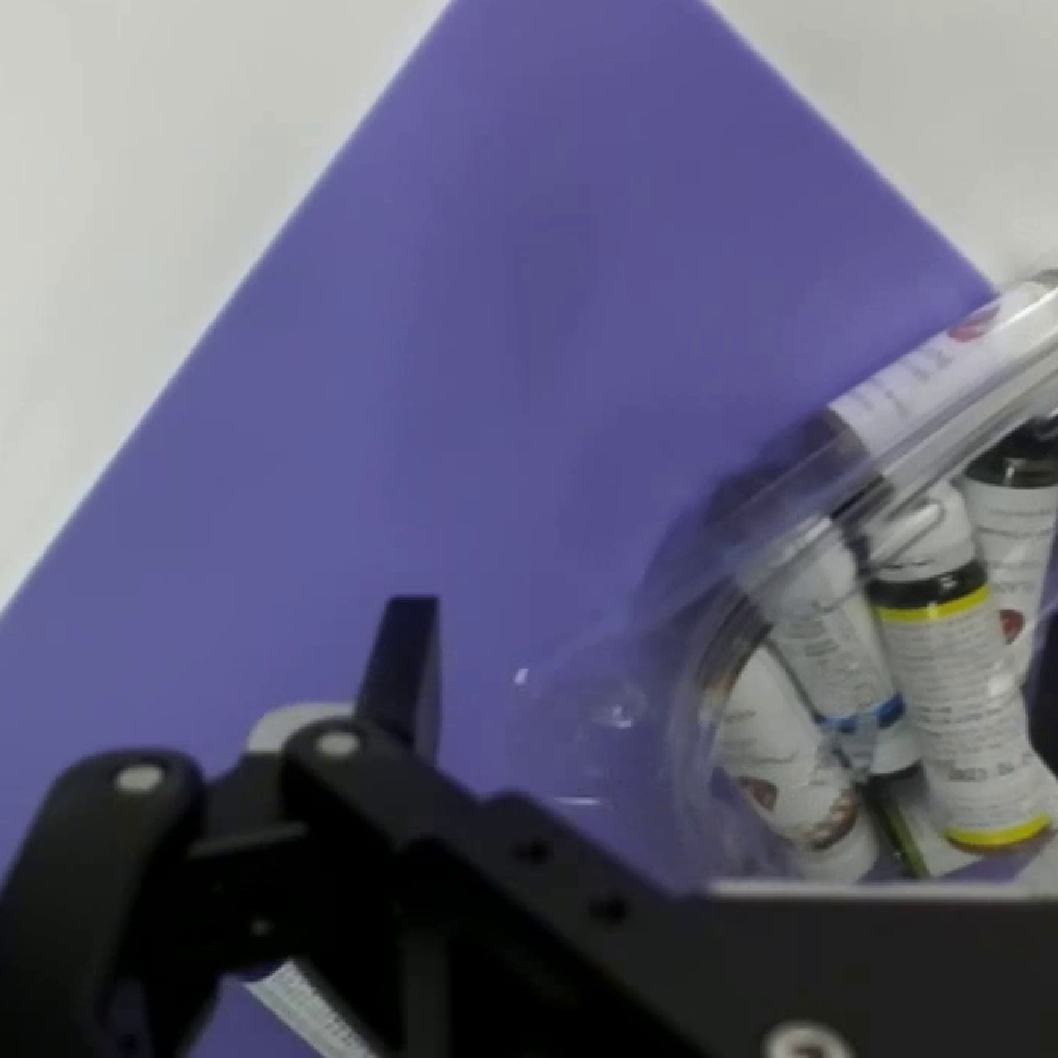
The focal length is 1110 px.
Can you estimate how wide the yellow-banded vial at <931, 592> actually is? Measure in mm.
Looks like 23 mm.
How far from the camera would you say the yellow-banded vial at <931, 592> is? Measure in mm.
232 mm or so.
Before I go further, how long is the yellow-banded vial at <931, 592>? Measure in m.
Around 0.08 m, longest side.
